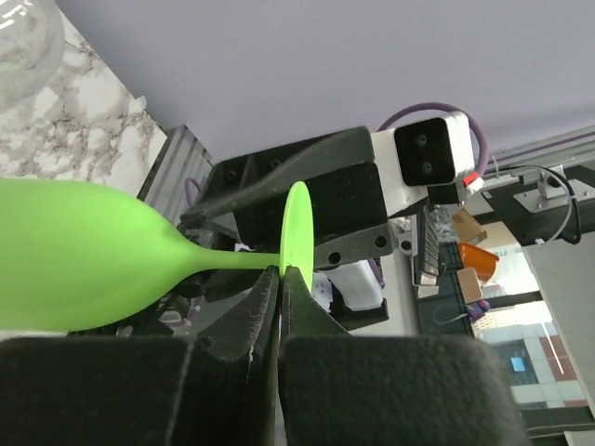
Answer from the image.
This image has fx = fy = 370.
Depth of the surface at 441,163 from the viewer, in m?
0.225m

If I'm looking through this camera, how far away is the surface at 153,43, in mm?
562mm

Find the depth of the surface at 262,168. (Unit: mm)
232mm

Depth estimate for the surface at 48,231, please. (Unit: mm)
151mm

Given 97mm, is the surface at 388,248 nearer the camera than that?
no

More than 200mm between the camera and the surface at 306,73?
yes

